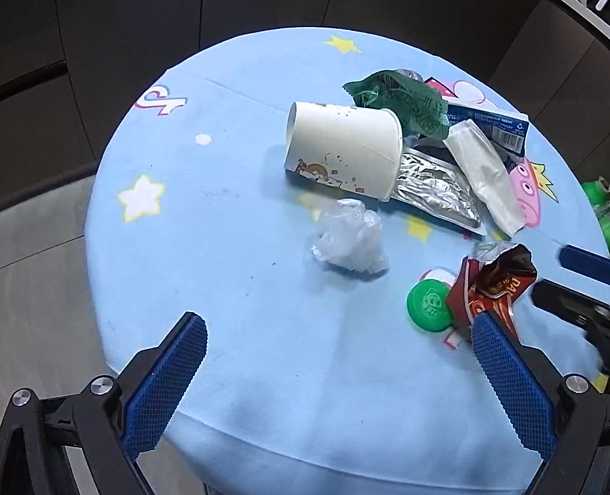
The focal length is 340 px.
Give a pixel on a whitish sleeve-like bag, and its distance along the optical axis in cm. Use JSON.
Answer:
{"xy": [484, 175], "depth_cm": 26.6}

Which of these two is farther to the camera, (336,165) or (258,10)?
(258,10)

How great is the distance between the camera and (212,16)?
0.620 meters

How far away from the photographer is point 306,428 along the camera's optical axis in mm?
167

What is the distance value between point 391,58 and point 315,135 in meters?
0.269

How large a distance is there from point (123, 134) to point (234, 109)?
0.104 metres

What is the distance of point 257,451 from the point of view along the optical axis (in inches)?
6.12

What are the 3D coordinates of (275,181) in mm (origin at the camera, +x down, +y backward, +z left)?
(-50, -250, 23)

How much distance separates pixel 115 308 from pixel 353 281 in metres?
0.155

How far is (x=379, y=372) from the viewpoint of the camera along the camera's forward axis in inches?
7.56

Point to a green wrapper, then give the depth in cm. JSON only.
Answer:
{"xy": [398, 99], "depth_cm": 26.6}

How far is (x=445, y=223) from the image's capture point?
261mm

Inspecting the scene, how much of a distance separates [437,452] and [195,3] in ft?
2.792

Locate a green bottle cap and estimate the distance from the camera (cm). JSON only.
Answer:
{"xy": [429, 306], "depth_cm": 21.2}

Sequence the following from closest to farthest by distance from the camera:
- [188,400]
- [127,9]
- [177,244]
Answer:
[188,400]
[177,244]
[127,9]

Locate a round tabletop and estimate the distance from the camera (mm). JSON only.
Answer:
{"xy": [253, 375], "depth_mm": 177}

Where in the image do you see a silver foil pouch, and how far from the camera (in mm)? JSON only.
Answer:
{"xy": [436, 189], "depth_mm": 265}

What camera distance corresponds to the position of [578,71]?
2.897ft

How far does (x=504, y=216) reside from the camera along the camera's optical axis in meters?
0.269

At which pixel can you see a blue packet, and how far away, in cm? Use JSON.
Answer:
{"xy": [500, 128], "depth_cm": 25.5}

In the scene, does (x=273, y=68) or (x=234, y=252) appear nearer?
(x=234, y=252)

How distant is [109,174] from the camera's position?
222mm

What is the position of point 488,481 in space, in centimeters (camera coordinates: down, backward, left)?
(16.2, -15.8, -11.6)
